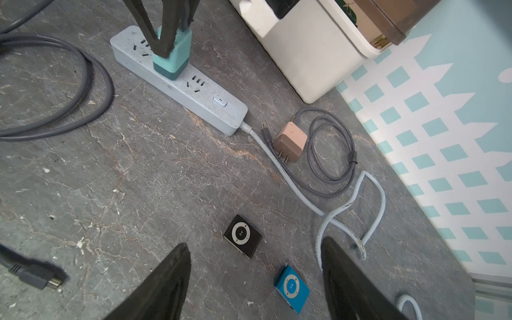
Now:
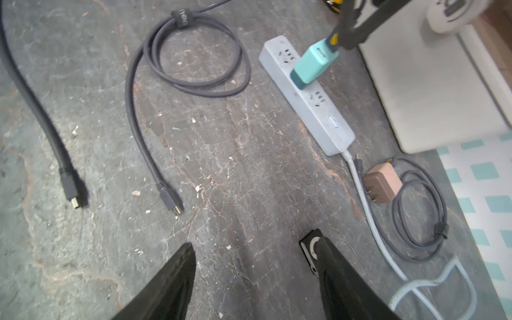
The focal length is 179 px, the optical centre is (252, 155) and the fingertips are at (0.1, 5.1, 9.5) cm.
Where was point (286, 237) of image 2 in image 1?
[207, 238]
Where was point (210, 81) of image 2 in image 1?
[55, 113]
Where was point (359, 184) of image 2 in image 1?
[269, 153]
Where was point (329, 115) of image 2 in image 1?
[213, 96]
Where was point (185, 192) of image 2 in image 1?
[63, 256]
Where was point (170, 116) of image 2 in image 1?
[5, 179]
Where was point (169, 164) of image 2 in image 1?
[26, 237]
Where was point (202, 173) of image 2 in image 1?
[81, 224]
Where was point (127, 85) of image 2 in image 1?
out of view
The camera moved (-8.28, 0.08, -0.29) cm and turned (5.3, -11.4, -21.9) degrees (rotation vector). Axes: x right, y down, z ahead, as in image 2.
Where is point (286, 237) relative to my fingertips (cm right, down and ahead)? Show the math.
Same point in image 1: (207, 238)
Lens distortion: small
Corrected for the turn = (207, 238) rotated by (-5.3, 11.4, 21.9) degrees = (211, 238)
Disparity in x = 211 − 286 = -75 px
Pixels from centre = 211 − 252 = -41 px
Depth = (focal length × move right − pixels from centre × move ahead) ÷ disparity = (179 × (-8.28) − (-41) × (-0.29)) ÷ (-75) = (-1482.12 − 11.89) ÷ (-75) = -1494.01 ÷ (-75) = 19.9 cm
Right of the camera ≈ 3.8 cm
Down from the camera ≈ 8.5 cm
Offset = (right, down, depth) − fingertips = (3.8, 8.5, 19.9) − (0.1, 5.1, 9.5) = (3.7, 3.4, 10.4) cm
Between the fingers? no
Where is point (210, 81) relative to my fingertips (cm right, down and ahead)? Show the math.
Same point in image 1: (55, 113)
Lens distortion: small
Corrected for the turn = (55, 113) rotated by (-5.3, 11.4, 21.9) degrees = (144, 84)
Disparity in x = 144 − 210 = -66 px
Pixels from centre = 144 − 252 = -108 px
Depth = (focal length × move right − pixels from centre × move ahead) ÷ disparity = (179 × (-8.28) − (-108) × (-0.29)) ÷ (-66) = (-1482.12 − 31.32) ÷ (-66) = -1513.44 ÷ (-66) = 22.9 cm
Right of the camera ≈ -5.4 cm
Down from the camera ≈ -8.8 cm
Offset = (right, down, depth) − fingertips = (-5.4, -8.8, 22.9) − (0.1, 5.1, 9.5) = (-5.5, -13.9, 13.4) cm
Between the fingers? no
